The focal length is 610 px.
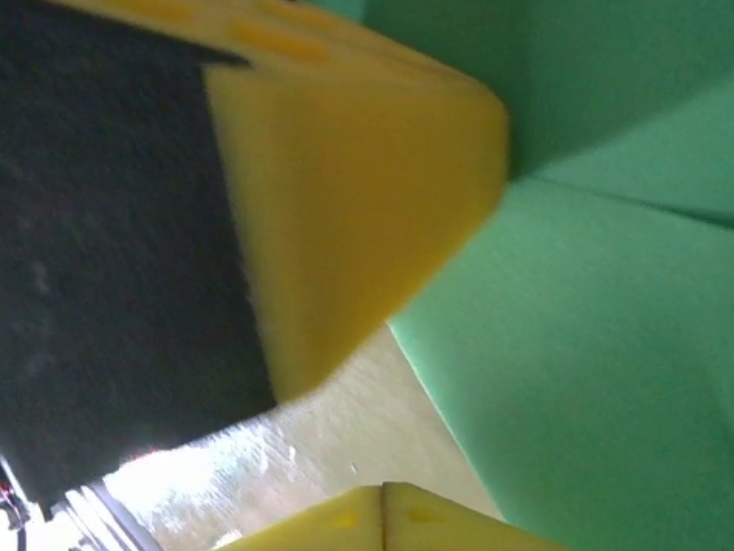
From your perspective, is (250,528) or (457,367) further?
(250,528)

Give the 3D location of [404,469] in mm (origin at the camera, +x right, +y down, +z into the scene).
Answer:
(7, 37, 114)

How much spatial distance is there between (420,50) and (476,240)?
27mm

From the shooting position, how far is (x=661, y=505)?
0.08m

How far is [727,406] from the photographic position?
0.07m

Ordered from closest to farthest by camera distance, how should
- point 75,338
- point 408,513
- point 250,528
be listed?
point 75,338, point 408,513, point 250,528

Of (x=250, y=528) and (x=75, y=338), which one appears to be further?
(x=250, y=528)

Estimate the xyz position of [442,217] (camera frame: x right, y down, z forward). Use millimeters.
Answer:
(9, -7, 69)

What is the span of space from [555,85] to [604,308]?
28mm

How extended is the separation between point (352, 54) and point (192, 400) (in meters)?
0.04

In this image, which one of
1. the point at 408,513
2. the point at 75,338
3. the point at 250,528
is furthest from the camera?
the point at 250,528

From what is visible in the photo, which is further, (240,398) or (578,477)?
(578,477)

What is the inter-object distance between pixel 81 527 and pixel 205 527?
177 mm

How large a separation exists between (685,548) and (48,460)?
0.08 metres

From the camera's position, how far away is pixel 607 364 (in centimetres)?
7.7

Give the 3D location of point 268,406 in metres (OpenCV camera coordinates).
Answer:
(-0.010, 0.013, 0.061)

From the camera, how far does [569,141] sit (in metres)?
0.07

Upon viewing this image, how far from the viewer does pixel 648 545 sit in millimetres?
82

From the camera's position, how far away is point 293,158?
0.05 meters

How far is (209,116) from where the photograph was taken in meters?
0.05

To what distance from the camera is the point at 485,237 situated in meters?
0.08

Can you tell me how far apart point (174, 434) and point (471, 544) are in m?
0.04

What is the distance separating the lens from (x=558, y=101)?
70 mm
